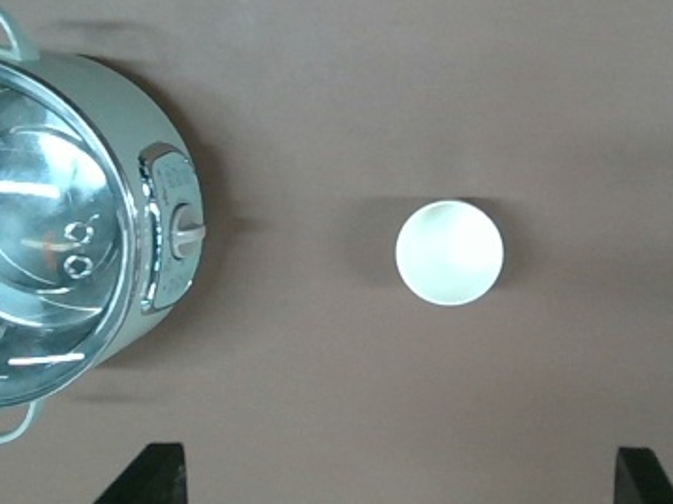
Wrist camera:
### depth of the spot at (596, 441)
Around 62.0 cm.

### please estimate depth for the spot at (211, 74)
Around 60.9 cm.

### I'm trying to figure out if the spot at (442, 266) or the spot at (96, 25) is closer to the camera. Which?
The spot at (442, 266).

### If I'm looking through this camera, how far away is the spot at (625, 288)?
Around 58.8 cm.

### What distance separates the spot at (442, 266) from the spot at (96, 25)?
Around 34.5 cm.

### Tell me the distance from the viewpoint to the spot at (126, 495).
Around 13.8 cm.

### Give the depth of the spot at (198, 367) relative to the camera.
Around 66.6 cm.

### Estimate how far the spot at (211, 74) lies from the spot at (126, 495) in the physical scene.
Around 51.1 cm.

